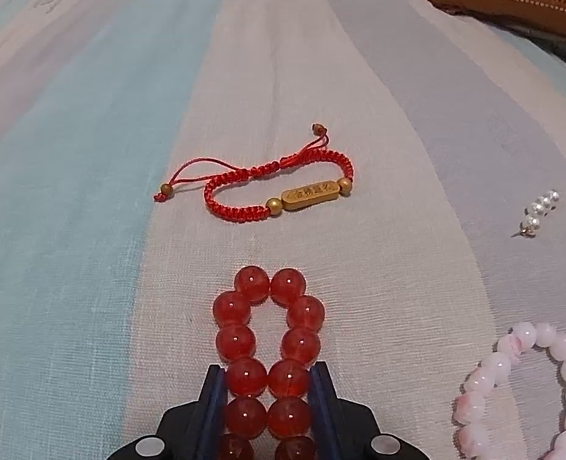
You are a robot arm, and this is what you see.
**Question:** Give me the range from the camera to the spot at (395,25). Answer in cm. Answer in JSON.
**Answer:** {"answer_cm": 41.8}

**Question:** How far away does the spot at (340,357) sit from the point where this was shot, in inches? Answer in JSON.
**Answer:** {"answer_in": 5.0}

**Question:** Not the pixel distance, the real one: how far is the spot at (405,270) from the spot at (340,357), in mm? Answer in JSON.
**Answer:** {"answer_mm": 50}

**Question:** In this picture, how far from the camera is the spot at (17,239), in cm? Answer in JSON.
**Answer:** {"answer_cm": 15.7}

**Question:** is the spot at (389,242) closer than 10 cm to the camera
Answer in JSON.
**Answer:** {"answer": false}

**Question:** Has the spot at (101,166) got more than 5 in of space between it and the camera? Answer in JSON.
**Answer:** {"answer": true}

